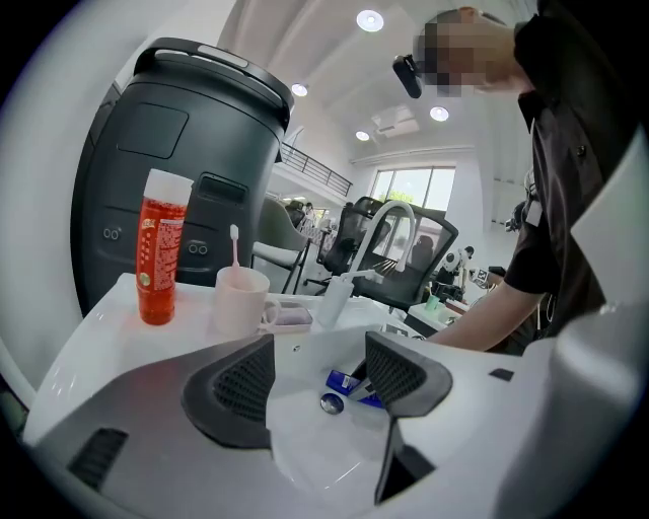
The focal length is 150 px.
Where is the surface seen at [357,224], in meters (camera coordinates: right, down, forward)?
(0.329, -0.328, 1.354)

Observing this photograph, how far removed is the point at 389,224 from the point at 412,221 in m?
0.475

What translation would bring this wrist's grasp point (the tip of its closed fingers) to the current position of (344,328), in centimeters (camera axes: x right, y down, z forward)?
(4.8, 11.4, 24.3)

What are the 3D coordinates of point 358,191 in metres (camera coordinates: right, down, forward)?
(1.633, -3.062, 6.303)

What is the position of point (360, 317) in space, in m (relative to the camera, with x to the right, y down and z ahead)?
(0.113, 0.166, 0.420)

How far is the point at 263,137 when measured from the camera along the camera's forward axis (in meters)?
0.338

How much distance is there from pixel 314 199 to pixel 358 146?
2977mm

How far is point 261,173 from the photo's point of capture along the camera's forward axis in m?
0.385

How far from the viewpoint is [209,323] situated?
0.199 meters

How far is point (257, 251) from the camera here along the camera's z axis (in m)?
0.969

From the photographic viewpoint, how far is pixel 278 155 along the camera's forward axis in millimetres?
466

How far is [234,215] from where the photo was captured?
0.364m

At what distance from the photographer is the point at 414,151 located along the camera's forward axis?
153.69 inches

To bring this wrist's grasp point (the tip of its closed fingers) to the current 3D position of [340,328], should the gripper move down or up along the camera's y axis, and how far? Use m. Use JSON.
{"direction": "down", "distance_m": 0.110}

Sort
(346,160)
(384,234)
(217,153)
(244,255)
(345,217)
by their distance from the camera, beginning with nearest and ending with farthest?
1. (217,153)
2. (244,255)
3. (384,234)
4. (345,217)
5. (346,160)

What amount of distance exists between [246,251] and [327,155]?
637.1cm

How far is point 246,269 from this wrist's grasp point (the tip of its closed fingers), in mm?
200

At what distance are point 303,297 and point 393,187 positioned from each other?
6373mm

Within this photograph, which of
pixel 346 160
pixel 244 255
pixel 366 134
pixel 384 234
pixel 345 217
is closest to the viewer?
pixel 244 255

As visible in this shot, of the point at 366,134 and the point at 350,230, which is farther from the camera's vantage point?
the point at 366,134

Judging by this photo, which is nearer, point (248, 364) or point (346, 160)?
point (248, 364)

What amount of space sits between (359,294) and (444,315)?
61.5 centimetres

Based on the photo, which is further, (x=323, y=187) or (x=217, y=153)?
(x=323, y=187)

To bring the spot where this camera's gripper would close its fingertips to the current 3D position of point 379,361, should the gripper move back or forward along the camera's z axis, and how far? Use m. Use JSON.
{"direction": "back", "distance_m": 0.037}

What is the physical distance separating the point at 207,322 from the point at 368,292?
84.2cm

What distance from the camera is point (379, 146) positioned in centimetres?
490.8

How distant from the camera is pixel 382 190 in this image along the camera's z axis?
5660 mm
